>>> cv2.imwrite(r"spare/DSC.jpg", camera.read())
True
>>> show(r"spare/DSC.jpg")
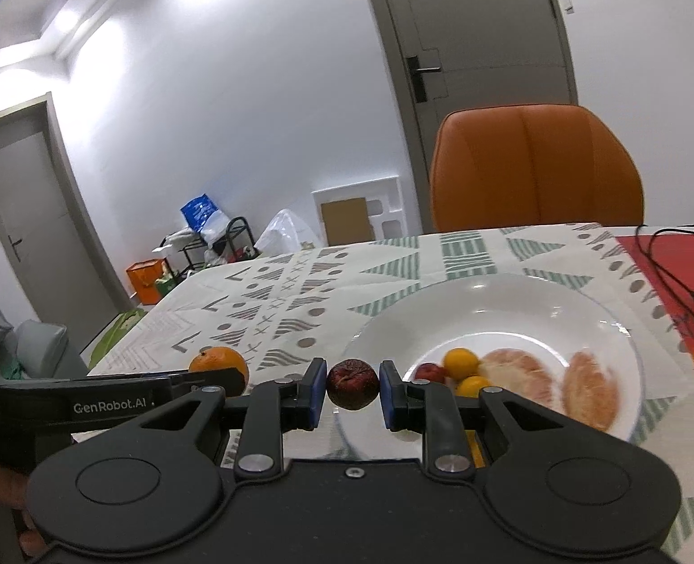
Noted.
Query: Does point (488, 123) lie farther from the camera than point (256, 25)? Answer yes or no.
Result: No.
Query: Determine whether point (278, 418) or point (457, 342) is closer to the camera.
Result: Point (278, 418).
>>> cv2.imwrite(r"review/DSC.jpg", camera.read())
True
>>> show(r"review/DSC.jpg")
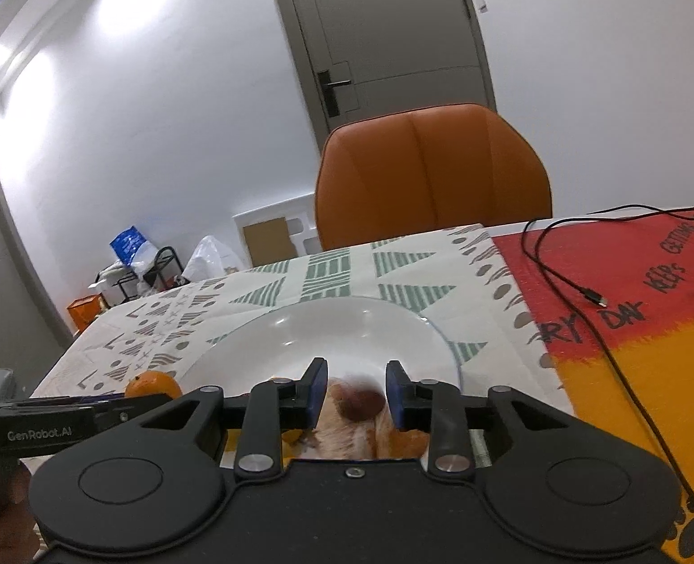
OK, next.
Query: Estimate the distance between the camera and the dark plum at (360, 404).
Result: ~19.6 cm.
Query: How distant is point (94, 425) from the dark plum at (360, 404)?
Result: ~15.1 cm.
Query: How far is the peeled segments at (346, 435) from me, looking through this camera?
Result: ~18.1 cm.
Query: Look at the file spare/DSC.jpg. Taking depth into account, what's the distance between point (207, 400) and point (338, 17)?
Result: ~173.1 cm.
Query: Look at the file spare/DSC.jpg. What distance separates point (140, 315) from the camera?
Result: ~227.5 cm.
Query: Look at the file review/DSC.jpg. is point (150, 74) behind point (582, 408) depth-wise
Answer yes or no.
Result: Yes.
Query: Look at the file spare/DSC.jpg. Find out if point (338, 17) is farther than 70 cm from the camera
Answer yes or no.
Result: Yes.
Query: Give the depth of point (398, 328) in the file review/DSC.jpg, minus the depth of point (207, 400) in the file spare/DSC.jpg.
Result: 15.8 cm.
